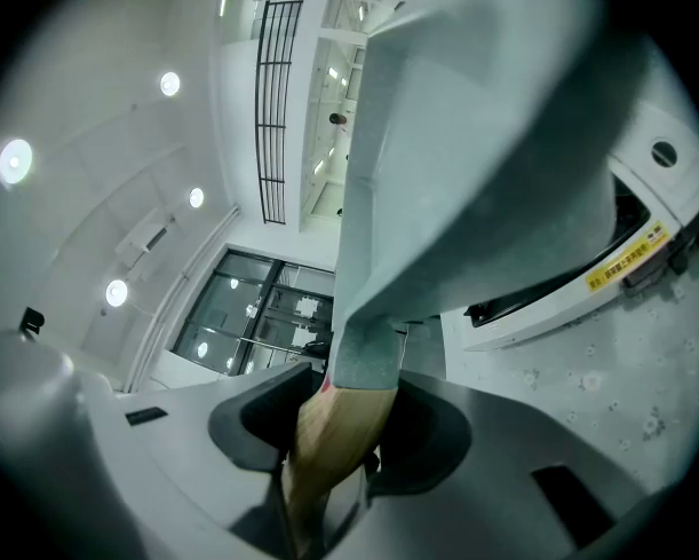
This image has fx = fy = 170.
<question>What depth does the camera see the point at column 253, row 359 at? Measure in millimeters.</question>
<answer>3676 millimeters, roughly.</answer>
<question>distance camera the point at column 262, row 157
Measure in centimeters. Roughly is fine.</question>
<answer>383 centimeters, roughly.</answer>
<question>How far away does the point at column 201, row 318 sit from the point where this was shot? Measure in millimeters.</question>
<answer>The depth is 3785 millimeters.</answer>
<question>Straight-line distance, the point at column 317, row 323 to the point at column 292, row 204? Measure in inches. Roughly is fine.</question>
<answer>I get 144 inches.</answer>
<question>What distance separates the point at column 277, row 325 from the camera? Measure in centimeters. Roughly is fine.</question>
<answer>Close to 425 centimeters.</answer>
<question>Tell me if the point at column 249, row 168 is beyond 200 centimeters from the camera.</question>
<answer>Yes</answer>
